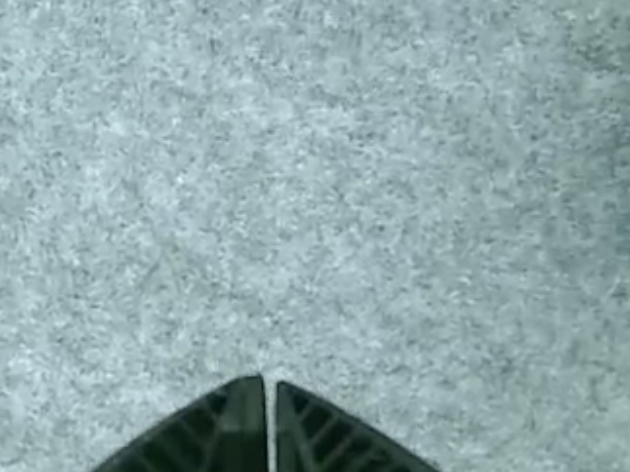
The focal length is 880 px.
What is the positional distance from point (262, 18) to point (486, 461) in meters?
0.135

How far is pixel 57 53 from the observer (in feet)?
0.837

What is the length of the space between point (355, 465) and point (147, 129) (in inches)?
6.29

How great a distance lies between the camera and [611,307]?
0.226 metres

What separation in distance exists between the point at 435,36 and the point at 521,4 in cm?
2.3

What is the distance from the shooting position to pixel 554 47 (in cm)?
22.3

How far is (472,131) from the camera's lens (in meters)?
0.230

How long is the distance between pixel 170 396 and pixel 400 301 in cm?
7.5

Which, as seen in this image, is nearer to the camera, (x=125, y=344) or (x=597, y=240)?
(x=597, y=240)

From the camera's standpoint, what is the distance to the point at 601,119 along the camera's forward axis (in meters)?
0.222

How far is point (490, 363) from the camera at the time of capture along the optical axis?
9.25 inches

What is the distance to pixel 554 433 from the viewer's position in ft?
0.765

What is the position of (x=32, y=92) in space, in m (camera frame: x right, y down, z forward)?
(-0.083, -0.042, 0.258)

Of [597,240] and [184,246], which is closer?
[597,240]

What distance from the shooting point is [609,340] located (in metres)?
0.227

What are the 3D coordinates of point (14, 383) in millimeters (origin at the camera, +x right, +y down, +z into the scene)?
(-92, 45, 269)

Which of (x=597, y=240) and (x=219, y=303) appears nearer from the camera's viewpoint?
(x=597, y=240)

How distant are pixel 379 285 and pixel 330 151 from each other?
3.9 centimetres

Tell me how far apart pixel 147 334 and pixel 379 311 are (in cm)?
7.0

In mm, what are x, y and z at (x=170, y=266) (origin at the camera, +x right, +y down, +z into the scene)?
(-42, 9, 254)

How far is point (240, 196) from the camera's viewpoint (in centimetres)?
24.7
